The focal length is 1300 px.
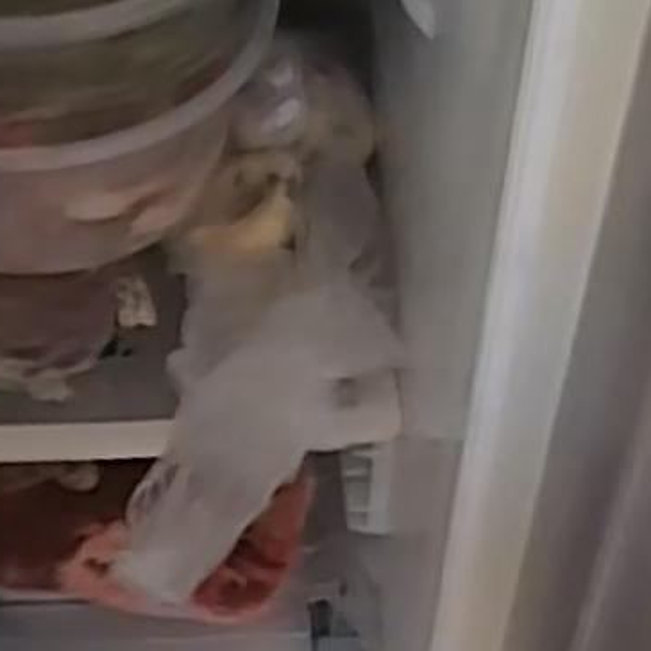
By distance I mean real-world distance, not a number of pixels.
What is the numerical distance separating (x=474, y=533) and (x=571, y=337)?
131 mm

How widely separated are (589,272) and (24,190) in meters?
0.28

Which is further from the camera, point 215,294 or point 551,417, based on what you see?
point 215,294

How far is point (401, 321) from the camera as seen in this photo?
2.293 ft

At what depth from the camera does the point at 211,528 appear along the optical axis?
0.53 metres

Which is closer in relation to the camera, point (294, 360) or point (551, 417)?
point (551, 417)

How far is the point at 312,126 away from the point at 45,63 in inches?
8.39

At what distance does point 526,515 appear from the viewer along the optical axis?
523 millimetres

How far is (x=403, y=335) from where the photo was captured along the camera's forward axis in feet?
2.29

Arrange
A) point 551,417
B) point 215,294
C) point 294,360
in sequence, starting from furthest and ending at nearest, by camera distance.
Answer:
point 215,294 > point 294,360 > point 551,417

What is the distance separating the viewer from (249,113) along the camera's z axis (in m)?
0.67

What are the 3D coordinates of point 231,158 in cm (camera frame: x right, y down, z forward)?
(-5.1, -9.0, 69.7)

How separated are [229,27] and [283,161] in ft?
0.30

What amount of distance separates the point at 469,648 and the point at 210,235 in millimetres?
243

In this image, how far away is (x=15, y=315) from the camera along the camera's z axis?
2.085ft

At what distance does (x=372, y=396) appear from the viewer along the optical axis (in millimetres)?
688

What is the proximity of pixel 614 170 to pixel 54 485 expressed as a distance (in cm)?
51.3

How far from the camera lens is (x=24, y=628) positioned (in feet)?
2.80

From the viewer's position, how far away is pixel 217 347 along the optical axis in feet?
2.11

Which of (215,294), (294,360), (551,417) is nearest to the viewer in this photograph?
(551,417)

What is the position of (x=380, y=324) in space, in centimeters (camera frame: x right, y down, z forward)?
(2.7, -0.1, 67.1)

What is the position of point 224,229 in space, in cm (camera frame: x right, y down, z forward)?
(-5.4, -5.1, 68.5)
